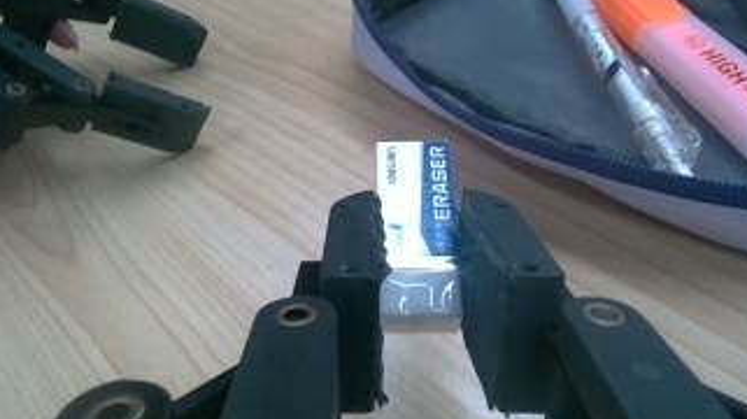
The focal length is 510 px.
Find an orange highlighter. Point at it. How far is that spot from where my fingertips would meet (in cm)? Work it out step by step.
Where the fingertips would meet: pixel (416, 233), depth ≈ 11.2 cm
Orange highlighter: pixel (724, 77), depth ≈ 17.3 cm
Forward = object depth - fingertip depth = 17.3 - 11.2 = 6.1 cm
Right of the fingertips ≈ 11.1 cm
Down from the fingertips ≈ -5.0 cm
Total distance = √(forward² + right² + down²) = √(6.1² + 11.1² + (-5.0)²) = 13.6 cm
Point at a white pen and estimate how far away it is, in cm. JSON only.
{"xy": [615, 70], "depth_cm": 18.3}
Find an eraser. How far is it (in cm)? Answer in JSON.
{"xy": [420, 215], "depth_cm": 9.9}
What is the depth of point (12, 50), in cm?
17.0
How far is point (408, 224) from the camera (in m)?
0.098
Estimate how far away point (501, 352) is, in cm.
7.5
